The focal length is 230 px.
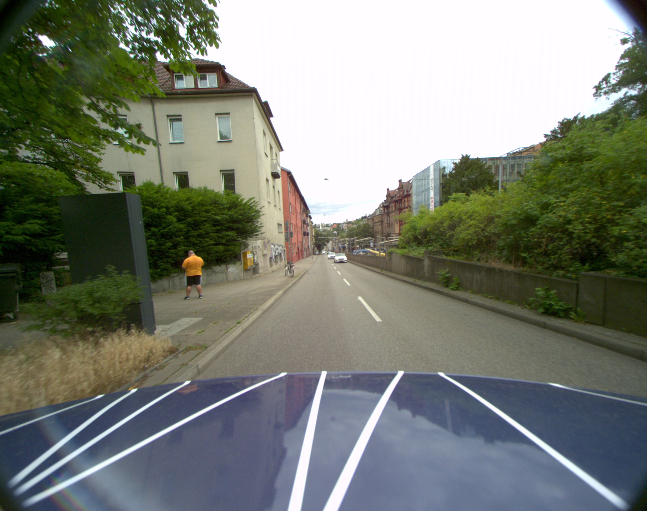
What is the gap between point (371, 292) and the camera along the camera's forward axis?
9619 millimetres

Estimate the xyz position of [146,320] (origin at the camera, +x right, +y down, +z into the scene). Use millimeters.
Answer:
(-3233, 1132, 4112)

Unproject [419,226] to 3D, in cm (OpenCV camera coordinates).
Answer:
(530, -177, 1270)

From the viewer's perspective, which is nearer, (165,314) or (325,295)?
(165,314)

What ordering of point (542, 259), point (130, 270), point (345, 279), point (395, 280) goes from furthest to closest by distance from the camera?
1. point (345, 279)
2. point (395, 280)
3. point (542, 259)
4. point (130, 270)

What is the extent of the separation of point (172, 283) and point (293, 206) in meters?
26.5

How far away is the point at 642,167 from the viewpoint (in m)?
3.98

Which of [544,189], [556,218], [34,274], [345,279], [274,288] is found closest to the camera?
[556,218]

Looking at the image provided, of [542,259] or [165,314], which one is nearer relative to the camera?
[542,259]

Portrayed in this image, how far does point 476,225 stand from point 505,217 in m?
1.57

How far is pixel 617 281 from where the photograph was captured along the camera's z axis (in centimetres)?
387

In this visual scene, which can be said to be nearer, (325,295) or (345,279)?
(325,295)

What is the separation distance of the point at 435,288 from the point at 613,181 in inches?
214

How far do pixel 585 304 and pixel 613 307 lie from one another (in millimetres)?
475

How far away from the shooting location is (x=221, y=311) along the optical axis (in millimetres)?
6561

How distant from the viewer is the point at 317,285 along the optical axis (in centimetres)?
1243

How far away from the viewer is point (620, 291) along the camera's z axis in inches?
138

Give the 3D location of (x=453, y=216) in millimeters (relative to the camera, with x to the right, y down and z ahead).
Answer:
(5186, -1686, 9171)

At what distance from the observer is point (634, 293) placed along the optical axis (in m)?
3.34

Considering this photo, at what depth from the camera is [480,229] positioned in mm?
7369

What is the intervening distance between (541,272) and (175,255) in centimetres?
1198

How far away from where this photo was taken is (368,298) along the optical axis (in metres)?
8.33

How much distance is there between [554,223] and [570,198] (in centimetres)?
191
